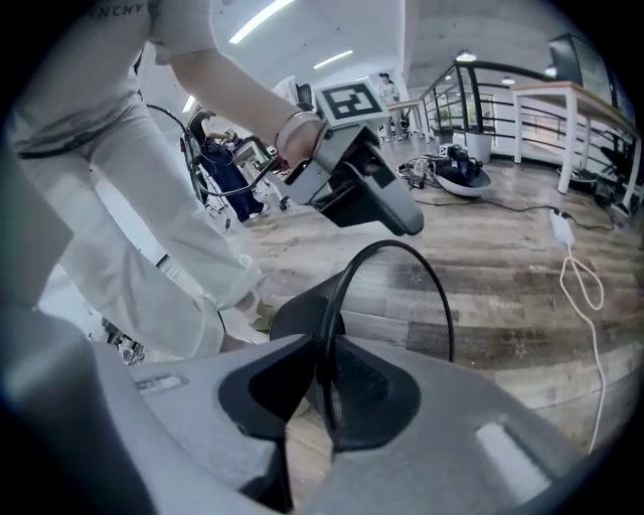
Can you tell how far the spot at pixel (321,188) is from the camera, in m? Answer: Maybe 0.16 metres.
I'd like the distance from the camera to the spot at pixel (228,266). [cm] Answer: 40 centimetres from the camera.
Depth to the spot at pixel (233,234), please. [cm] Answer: The spot at pixel (233,234) sits about 149 centimetres away.
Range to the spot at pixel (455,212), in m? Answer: The spot at pixel (455,212) sits about 0.57 metres away.
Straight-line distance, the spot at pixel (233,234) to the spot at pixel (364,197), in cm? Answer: About 167 centimetres, straight-line.
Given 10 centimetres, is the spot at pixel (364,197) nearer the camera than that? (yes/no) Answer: No.
